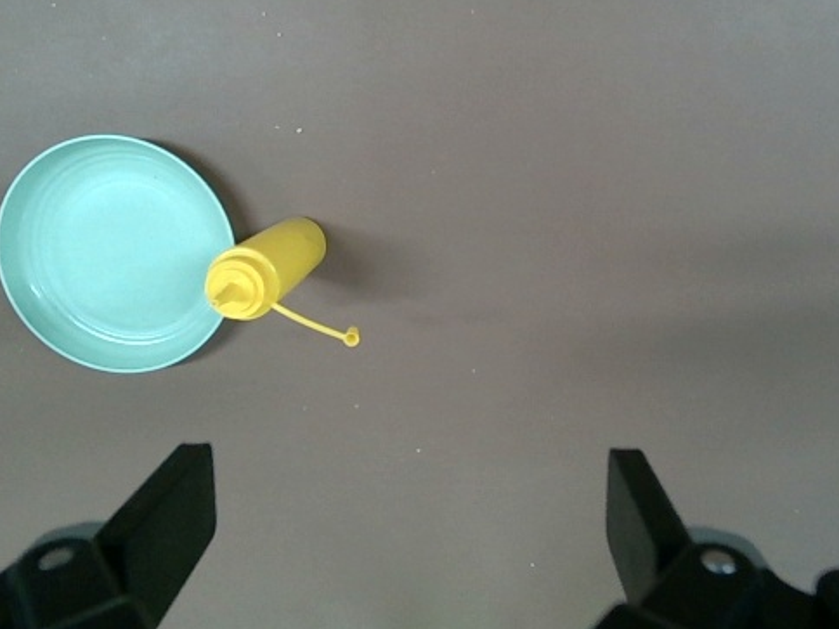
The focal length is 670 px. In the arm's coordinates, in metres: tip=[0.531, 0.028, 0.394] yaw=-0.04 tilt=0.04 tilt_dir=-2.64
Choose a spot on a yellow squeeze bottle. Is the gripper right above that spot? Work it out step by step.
Yellow squeeze bottle: pixel (264, 276)
Going straight down, the gripper lands at: (460, 226)
Error right in the image ~ -0.117 m
Error up in the image ~ -0.008 m
Image right, in the arm's axes = (cos(yaw), sin(yaw)) = (cos(-0.04), sin(-0.04)) = (0.999, -0.040)
Image up, in the arm's axes = (-sin(yaw), cos(yaw)) = (0.040, 0.999)
Move = error right * image right + error up * image up = -0.117 * (0.999, -0.040) + (-0.008) * (0.040, 0.999) = (-0.117, -0.003) m
Target = tip + move = (0.531, 0.028) + (-0.117, -0.003) = (0.414, 0.025) m
Length of the move = sqrt((-0.117)**2 + (-0.003)**2) = 0.117 m
Lined up (within 0.02 m)? 0.117 >= 0.02, so no
